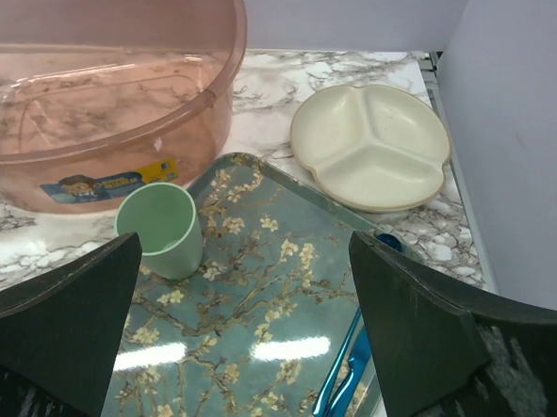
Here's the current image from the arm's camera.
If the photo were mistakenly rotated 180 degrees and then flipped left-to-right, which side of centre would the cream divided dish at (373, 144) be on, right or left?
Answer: Right.
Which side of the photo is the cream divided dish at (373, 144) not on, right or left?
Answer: Left.
